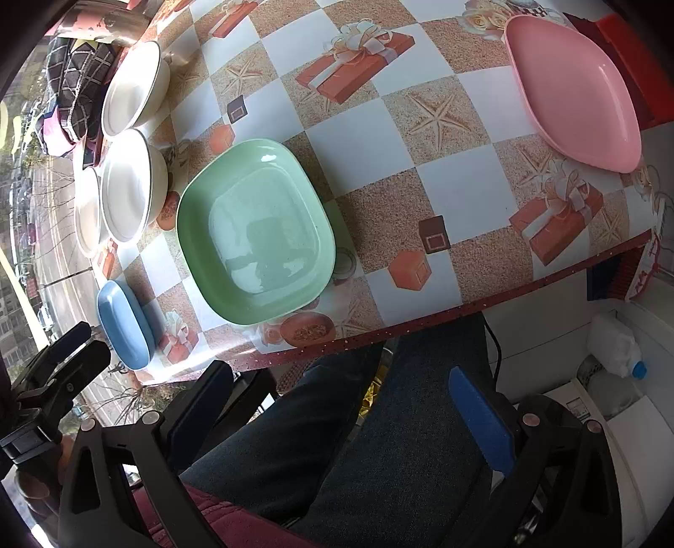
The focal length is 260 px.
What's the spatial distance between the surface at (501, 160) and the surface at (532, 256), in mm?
approx. 77 mm
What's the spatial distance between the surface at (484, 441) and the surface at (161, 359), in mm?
approx. 395 mm
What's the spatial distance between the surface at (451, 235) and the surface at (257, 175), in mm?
approx. 157 mm
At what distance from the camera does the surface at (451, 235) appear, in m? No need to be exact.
approx. 0.17 m
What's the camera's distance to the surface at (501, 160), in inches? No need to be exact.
approx. 6 in
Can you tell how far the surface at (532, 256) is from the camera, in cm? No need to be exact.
approx. 16 cm
